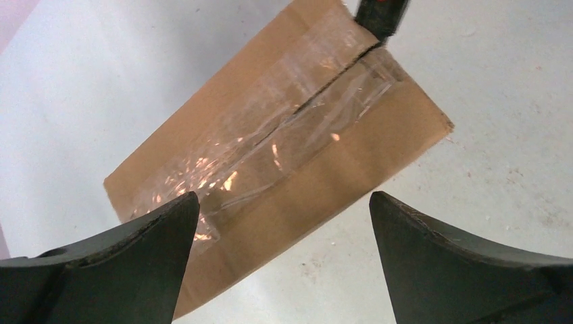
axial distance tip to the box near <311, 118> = 21 millimeters.
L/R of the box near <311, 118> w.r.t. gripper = Right.
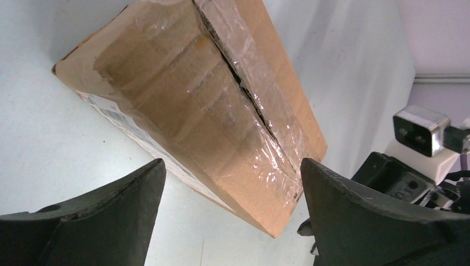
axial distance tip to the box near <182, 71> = 16 millimeters.
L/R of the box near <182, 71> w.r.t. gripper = Left.
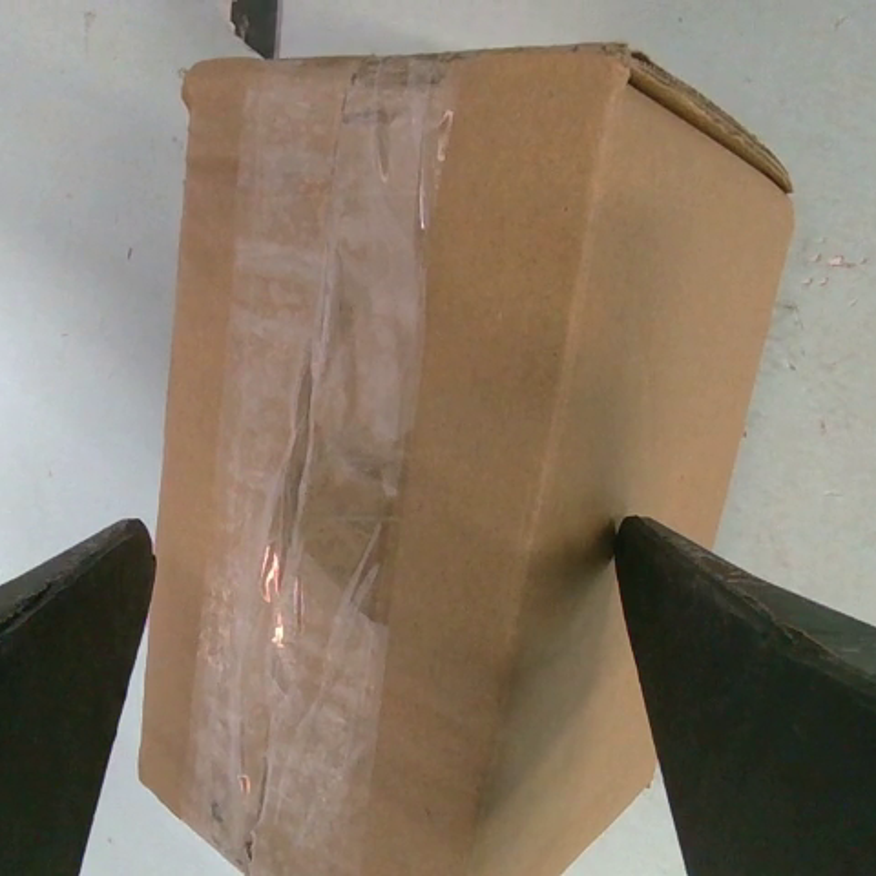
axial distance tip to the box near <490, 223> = 19 millimeters.
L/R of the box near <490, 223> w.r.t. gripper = Right.
